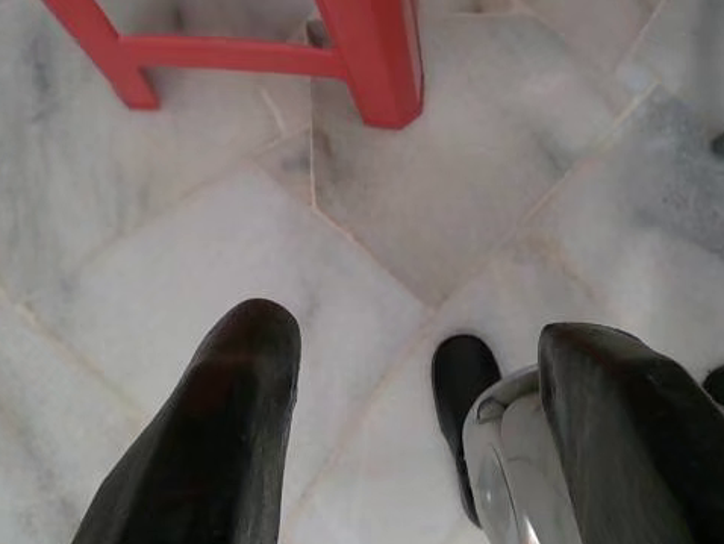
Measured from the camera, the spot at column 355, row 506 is 628 millimeters away.
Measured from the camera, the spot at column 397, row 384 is 638 millimeters away.
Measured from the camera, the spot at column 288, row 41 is 686 millimeters away.
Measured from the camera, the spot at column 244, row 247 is 670 millimeters away.
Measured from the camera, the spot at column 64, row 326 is 681 millimeters away.
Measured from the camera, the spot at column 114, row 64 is 597 millimeters away.
